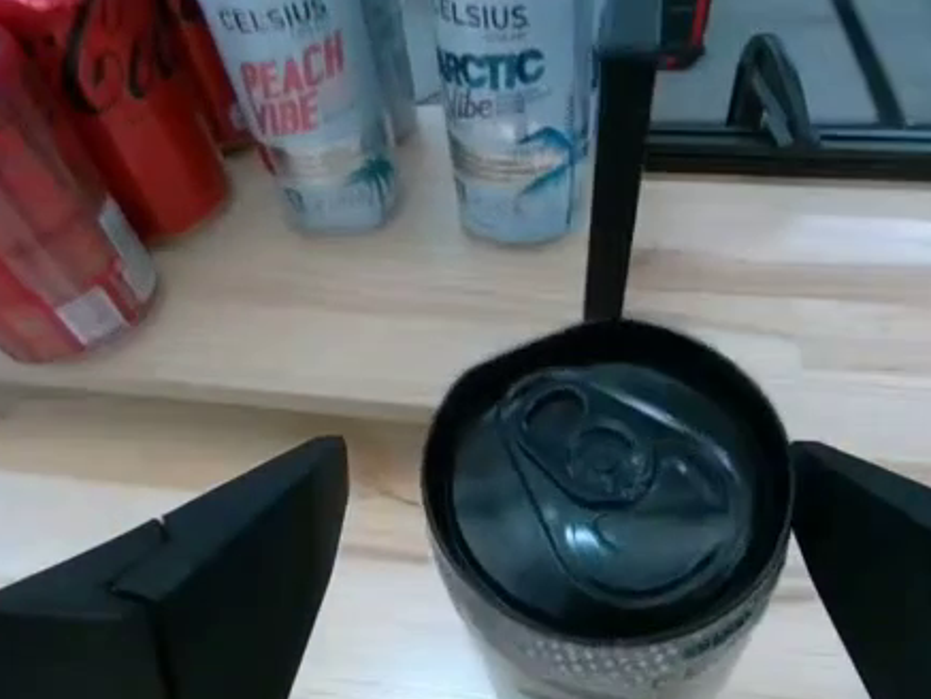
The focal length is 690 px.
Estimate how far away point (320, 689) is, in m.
0.237
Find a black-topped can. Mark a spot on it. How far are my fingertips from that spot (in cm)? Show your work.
Where the fingertips would meet: at (571, 465), depth ≈ 10.9 cm
Black-topped can: at (608, 478), depth ≈ 9.9 cm
Ahead = object depth - fingertip depth = 9.9 - 10.9 = -1.0 cm
Right of the fingertips ≈ 0.4 cm
Down from the fingertips ≈ 0.0 cm
Total distance = √(ahead² + right² + down²) = √((-1.0)² + 0.4² + 0.0²) = 1.1 cm
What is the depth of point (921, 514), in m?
0.077
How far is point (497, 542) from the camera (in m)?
0.096
